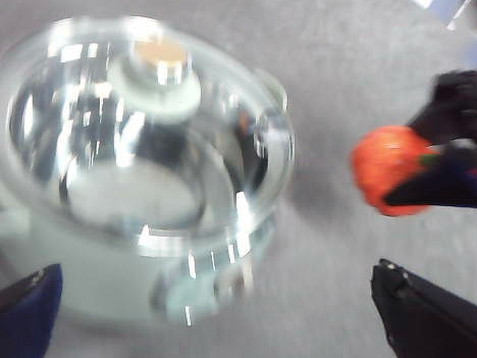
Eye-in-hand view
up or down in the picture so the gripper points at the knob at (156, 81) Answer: Up
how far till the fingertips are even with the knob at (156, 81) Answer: ~21.4 cm
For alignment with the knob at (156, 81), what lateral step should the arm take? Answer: Left by 4.4 cm
